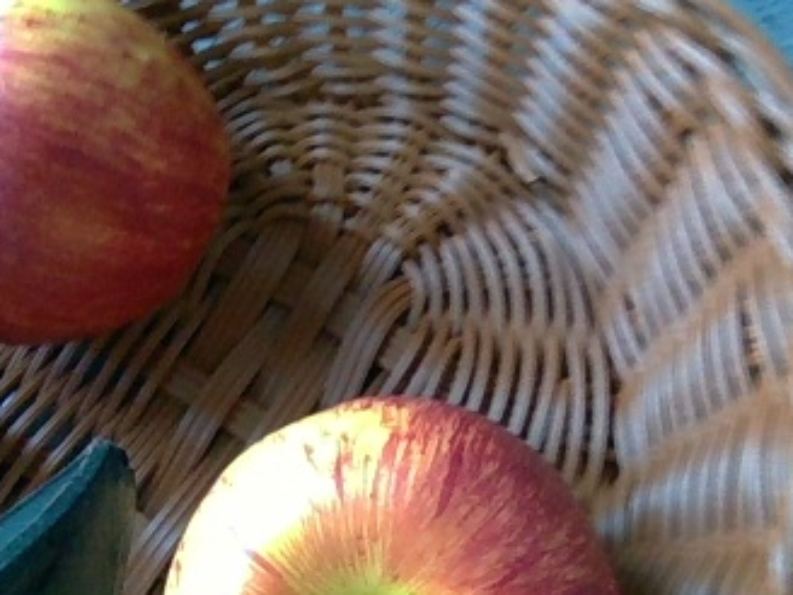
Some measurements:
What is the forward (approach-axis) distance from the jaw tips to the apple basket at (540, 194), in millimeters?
Approx. 138 mm
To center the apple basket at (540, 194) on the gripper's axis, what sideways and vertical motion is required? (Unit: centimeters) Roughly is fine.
2 cm to the right, then 3 cm down
